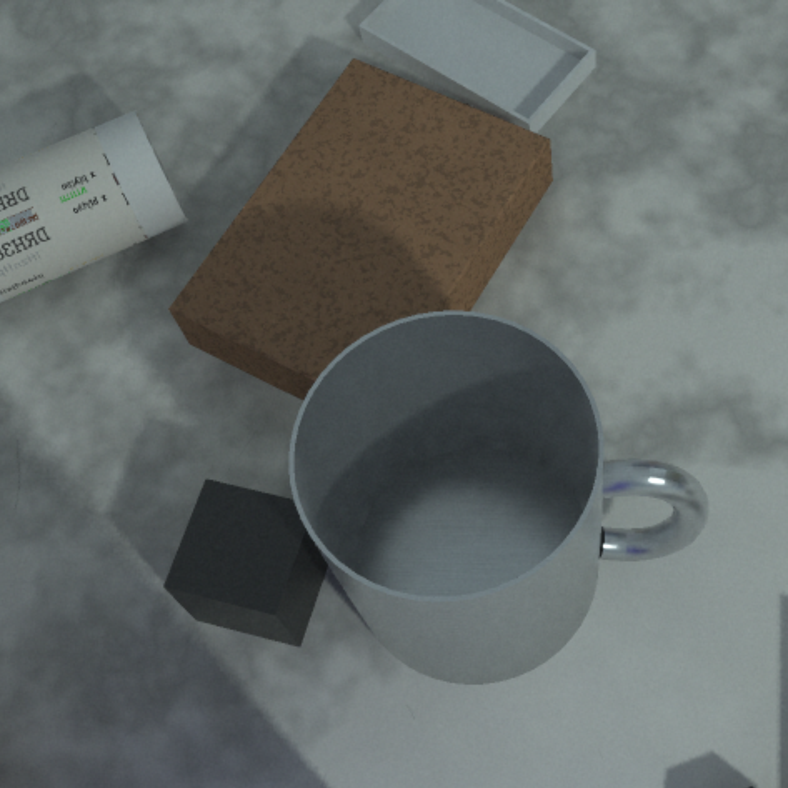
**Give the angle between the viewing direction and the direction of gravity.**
27°

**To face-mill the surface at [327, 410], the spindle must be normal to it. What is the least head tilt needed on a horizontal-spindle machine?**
1°

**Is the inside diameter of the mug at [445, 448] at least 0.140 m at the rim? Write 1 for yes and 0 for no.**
0

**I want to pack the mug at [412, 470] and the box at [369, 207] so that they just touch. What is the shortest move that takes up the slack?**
0.012 m

